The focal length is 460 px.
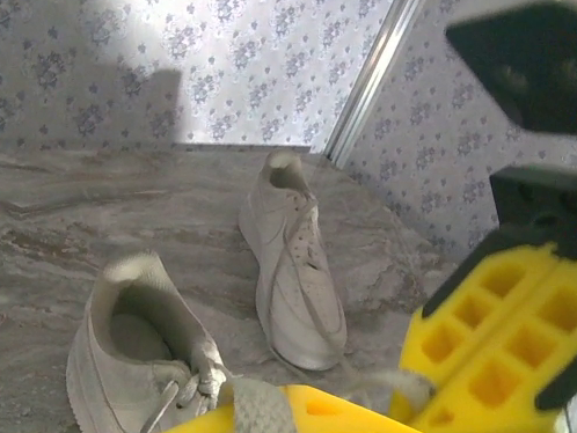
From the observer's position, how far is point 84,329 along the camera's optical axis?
305 millimetres

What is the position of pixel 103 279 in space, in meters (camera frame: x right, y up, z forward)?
(-0.125, -0.043, 0.301)

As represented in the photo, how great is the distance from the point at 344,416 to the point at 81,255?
1.475 feet

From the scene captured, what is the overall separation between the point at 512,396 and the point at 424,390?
2.1 centimetres

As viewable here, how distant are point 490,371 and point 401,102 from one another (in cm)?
87.8

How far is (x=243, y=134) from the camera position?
2.781 ft

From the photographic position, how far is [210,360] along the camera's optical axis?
275 millimetres

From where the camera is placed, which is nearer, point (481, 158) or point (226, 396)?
point (226, 396)

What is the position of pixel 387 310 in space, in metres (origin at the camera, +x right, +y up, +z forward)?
(0.129, -0.123, 0.591)

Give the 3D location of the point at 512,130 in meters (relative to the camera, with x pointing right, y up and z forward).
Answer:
(0.377, 0.145, 0.781)

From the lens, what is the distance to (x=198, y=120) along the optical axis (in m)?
0.763

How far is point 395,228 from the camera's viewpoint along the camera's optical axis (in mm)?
808

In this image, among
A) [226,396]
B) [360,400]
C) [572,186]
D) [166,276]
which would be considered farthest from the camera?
[360,400]

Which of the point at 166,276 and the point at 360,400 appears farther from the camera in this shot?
the point at 360,400

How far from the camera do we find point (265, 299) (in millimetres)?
475

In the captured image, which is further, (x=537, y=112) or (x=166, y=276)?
(x=166, y=276)

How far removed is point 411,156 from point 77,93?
61.4cm

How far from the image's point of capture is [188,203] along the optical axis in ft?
2.043

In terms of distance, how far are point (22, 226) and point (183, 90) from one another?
0.341 metres

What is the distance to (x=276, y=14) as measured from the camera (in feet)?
2.413

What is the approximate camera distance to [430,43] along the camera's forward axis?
87.2 cm

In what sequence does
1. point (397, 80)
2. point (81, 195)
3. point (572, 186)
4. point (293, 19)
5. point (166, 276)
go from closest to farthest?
point (572, 186), point (166, 276), point (81, 195), point (293, 19), point (397, 80)
